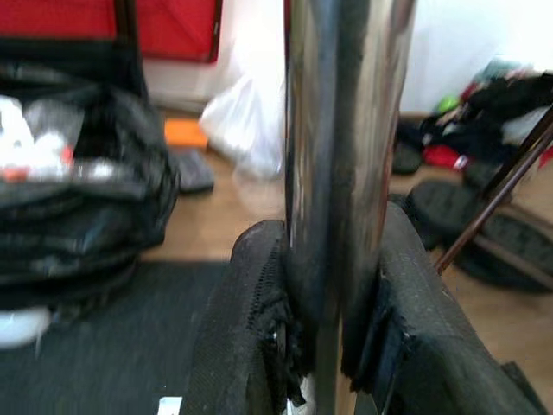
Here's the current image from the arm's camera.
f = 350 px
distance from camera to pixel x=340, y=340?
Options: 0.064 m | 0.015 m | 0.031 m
0.064 m
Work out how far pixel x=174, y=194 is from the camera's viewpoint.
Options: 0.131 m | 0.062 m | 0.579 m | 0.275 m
0.579 m
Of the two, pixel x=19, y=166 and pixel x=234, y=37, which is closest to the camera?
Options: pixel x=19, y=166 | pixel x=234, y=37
pixel x=19, y=166
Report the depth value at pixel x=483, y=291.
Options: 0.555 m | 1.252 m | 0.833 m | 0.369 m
0.833 m
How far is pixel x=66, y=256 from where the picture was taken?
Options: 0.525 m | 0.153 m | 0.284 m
0.525 m
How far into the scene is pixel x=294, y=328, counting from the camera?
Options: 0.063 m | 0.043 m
0.063 m
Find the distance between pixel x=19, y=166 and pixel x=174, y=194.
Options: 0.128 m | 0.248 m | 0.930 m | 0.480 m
0.248 m
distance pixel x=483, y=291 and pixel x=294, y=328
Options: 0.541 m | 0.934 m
0.934 m
